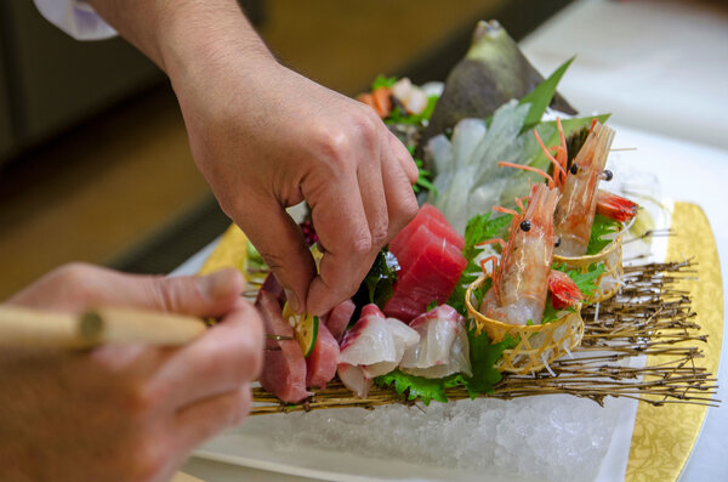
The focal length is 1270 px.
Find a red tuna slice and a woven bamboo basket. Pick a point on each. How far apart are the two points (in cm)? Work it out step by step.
Red tuna slice: pixel (283, 358), depth ≈ 65.9 cm
Woven bamboo basket: pixel (529, 336), depth ≈ 64.9 cm
Difference in the image plane ≈ 12.7 cm
Depth difference = 65.9 − 64.9 = 1.0 cm
Distance = √(difference in the image plane² + depth difference²) = √(12.7² + 1.0²) = 12.7 cm
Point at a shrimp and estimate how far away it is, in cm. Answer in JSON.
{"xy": [524, 262], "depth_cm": 66.5}
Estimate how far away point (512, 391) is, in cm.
66.4
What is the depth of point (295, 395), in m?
0.66
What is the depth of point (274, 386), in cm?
66.6
